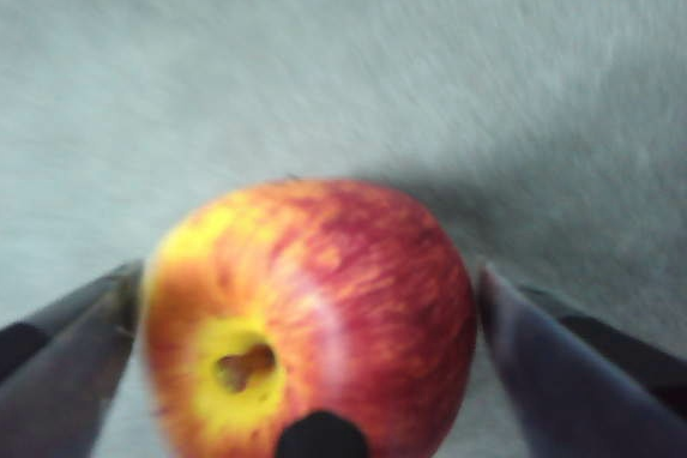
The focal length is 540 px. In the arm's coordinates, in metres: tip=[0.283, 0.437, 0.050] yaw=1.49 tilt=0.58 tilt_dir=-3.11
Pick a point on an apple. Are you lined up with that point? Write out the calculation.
Apple: at (299, 296)
Going straight down, the gripper lands at: (312, 273)
Gap right in the picture ≈ 0.000 m
Gap up in the picture ≈ -0.005 m
Picture right, in the arm's axes = (cos(yaw), sin(yaw)) = (cos(1.49), sin(1.49)) = (0.081, 0.997)
Picture up, in the arm's axes = (-sin(yaw), cos(yaw)) = (-0.997, 0.081)
Move = gap right · picture right + gap up · picture up = 0.000 · (0.081, 0.997) + (-0.005) · (-0.997, 0.081) = (0.005, 0.000) m
Target = tip + move = (0.283, 0.437) + (0.005, 0.000) = (0.288, 0.437) m
Distance to move = √(0.005² + 0.000²) = 0.005 m
Lined up (within 0.02 m)? 0.005 < 0.02, so yes
